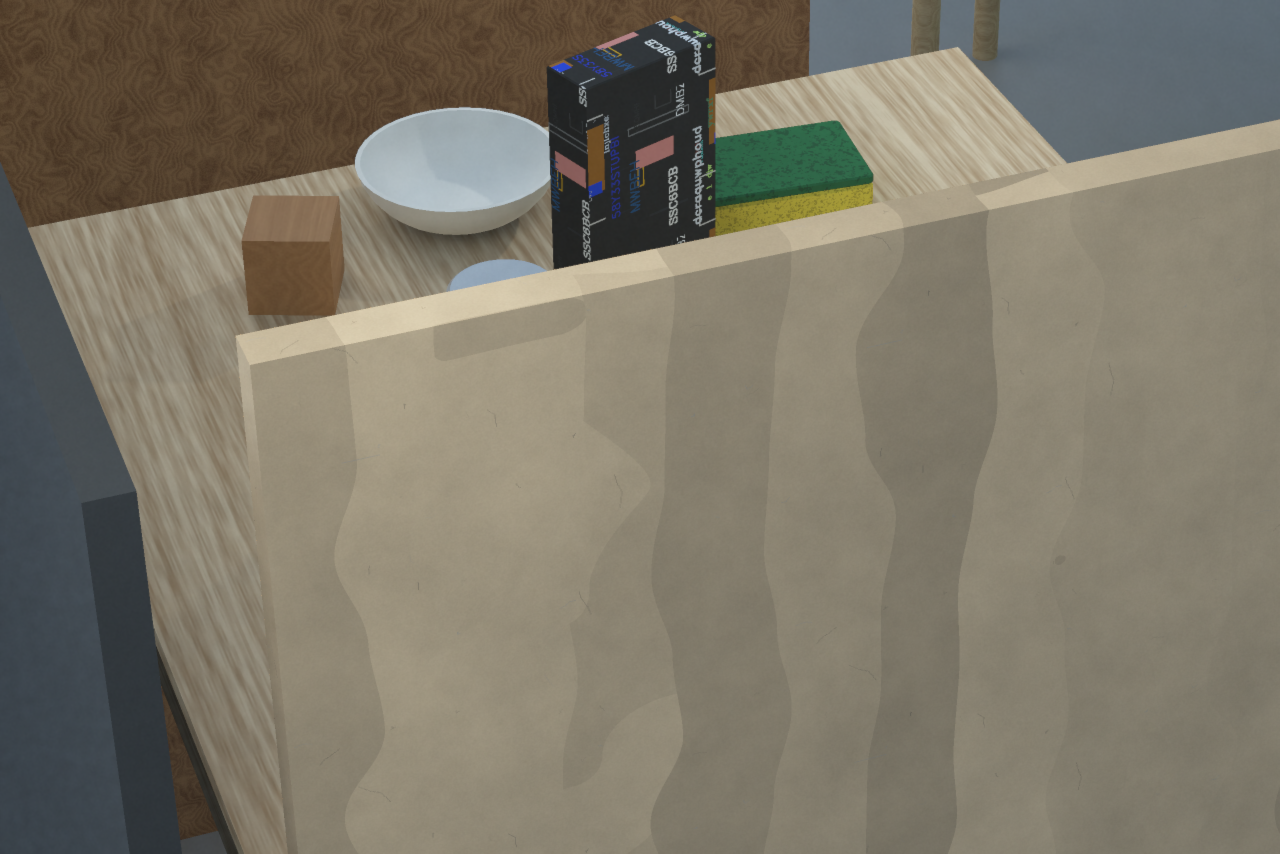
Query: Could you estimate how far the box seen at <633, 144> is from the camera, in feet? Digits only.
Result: 5.9
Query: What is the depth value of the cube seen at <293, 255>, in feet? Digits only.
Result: 6.2
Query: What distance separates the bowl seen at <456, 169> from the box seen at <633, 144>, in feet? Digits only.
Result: 0.8
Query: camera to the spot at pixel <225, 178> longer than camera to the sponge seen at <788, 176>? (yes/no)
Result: yes
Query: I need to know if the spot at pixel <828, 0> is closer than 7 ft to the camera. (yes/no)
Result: no
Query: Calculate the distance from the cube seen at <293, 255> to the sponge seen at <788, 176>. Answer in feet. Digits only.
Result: 1.0
